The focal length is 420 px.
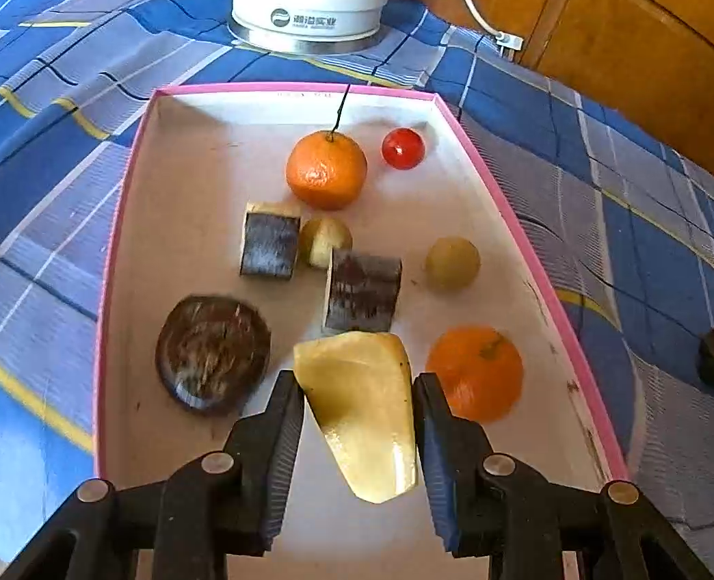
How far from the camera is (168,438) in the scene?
0.138m

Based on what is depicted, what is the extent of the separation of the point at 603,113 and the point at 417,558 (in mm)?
495

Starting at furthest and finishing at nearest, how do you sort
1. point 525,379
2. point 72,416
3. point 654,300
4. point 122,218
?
1. point 654,300
2. point 525,379
3. point 122,218
4. point 72,416

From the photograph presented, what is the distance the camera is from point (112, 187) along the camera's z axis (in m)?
0.201

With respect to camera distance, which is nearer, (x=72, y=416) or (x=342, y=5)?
(x=72, y=416)

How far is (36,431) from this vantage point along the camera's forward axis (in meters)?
0.125

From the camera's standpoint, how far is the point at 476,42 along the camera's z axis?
0.434m

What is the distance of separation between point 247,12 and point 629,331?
1.287ft

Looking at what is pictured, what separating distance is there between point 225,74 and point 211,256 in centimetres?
18.2

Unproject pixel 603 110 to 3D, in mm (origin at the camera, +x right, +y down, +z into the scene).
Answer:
(300, -214, 411)

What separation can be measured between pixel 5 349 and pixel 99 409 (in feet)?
0.258

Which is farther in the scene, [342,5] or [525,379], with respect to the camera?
[342,5]

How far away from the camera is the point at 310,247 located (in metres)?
0.180

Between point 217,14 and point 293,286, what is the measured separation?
0.339 m

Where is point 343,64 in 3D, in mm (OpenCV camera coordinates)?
(-11, -187, 314)

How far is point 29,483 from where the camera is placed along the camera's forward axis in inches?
4.54

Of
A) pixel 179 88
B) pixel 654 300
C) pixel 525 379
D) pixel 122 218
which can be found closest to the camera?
pixel 122 218

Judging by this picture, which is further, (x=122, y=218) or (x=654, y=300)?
(x=654, y=300)

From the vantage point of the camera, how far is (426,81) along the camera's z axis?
12.66 inches

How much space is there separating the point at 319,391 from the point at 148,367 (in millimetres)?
86

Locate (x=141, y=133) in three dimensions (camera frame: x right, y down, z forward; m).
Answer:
(-0.114, -0.081, 0.189)

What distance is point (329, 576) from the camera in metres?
0.123

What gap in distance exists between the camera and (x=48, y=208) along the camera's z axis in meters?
0.185
